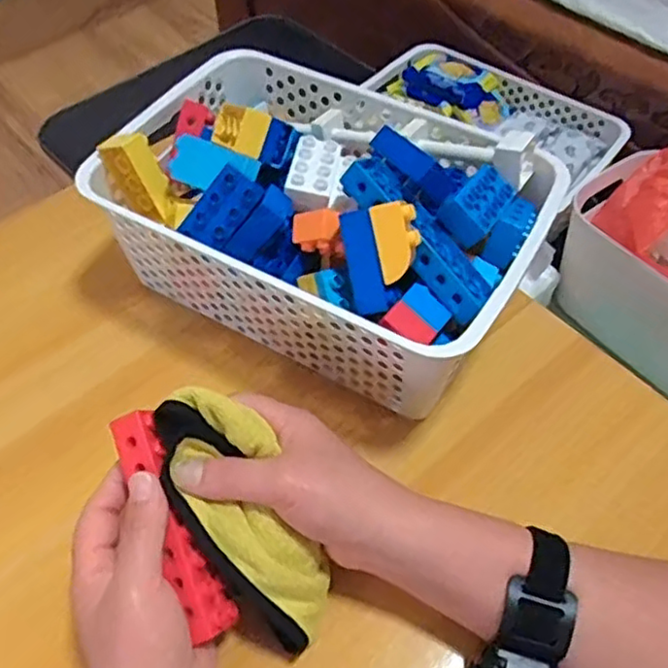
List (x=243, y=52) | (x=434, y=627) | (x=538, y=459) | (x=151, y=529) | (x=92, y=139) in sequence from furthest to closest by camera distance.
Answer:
(x=92, y=139)
(x=243, y=52)
(x=538, y=459)
(x=434, y=627)
(x=151, y=529)

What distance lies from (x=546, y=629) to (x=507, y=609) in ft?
0.070

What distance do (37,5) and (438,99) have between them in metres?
1.148

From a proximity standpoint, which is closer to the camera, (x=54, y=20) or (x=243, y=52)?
(x=243, y=52)

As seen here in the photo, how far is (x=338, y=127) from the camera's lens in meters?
0.566

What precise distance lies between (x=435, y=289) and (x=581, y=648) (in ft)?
0.718

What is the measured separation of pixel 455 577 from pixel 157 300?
32.7 cm

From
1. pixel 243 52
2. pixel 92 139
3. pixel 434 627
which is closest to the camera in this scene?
pixel 434 627

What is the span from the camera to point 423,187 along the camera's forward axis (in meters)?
0.452

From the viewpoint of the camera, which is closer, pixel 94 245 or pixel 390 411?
pixel 390 411

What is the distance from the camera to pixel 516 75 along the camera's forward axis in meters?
0.881

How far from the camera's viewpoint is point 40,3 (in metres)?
1.536

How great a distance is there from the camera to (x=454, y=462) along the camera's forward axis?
0.482 m

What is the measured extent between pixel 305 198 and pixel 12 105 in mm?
1435

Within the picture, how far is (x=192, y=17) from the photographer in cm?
184.9

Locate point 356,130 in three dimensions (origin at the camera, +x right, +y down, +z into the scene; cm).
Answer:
(1.9, -16.8, 55.6)

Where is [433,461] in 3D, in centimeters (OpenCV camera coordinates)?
(7.1, 9.2, 48.3)

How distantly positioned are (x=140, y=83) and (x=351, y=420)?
0.770 metres

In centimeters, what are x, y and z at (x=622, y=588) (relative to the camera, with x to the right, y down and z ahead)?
(15.2, 13.5, 35.5)

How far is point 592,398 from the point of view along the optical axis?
0.497 meters

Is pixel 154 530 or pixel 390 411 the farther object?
pixel 390 411

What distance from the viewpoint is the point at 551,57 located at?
84.2 centimetres

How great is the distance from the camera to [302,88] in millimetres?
564
